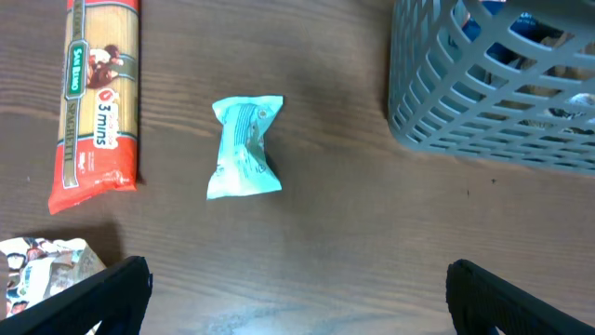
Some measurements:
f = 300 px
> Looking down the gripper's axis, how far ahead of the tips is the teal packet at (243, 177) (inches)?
around 8.3 inches
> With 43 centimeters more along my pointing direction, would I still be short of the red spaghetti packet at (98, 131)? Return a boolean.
false
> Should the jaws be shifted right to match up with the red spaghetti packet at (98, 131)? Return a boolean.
false
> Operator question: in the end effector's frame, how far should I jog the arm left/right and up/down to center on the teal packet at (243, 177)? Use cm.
5.9 centimeters left, 7.7 centimeters down
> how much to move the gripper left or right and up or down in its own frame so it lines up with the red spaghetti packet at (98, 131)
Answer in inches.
8.8 inches left, 1.5 inches down
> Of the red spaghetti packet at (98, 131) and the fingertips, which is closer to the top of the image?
the red spaghetti packet at (98, 131)
